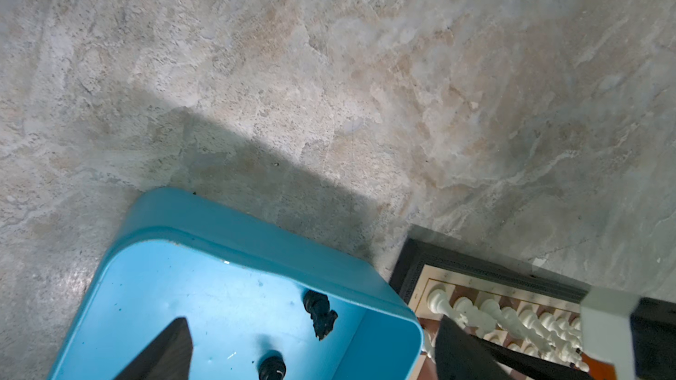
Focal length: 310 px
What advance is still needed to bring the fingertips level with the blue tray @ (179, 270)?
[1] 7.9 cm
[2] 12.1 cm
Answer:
1
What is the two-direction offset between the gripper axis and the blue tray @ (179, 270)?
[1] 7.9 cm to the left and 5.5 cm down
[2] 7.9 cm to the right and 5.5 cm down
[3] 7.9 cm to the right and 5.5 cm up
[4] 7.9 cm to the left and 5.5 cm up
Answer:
1
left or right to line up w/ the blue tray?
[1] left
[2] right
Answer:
1
